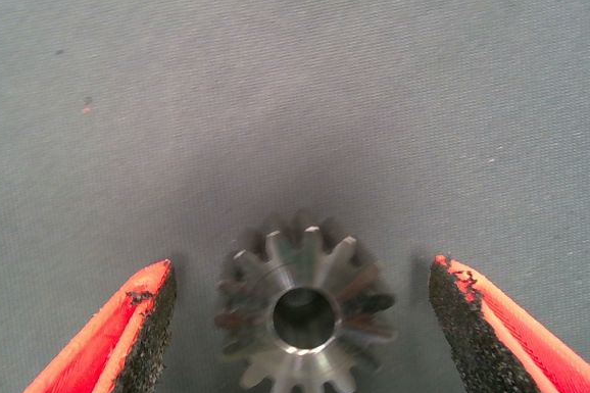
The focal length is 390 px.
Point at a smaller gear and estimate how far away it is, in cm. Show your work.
Position in the image: (287, 325)
Edges: (223, 350), (378, 273)
Size in the image = √((378 - 223)² + (350 - 273)²) = 173 px
Real size ≈ 4.0 cm
Distance from the camera = focal length × real size / size in the image = 390 × 4.0 / 173 = 9.0 cm
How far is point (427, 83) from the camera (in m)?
0.109
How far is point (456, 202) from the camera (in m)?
0.112
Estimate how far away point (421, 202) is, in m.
0.111
